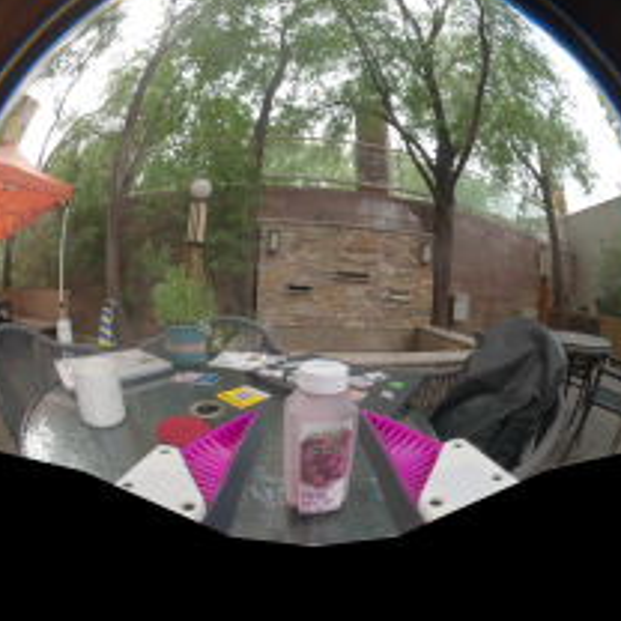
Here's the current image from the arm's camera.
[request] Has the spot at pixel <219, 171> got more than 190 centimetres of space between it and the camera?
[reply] yep
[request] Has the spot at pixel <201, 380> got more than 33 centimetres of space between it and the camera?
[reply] yep
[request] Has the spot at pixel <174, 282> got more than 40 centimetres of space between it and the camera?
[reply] yep
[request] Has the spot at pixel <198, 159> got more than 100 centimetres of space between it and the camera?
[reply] yep
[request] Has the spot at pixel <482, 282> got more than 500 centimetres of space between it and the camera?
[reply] nope
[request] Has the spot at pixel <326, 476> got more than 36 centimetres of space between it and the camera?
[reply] nope
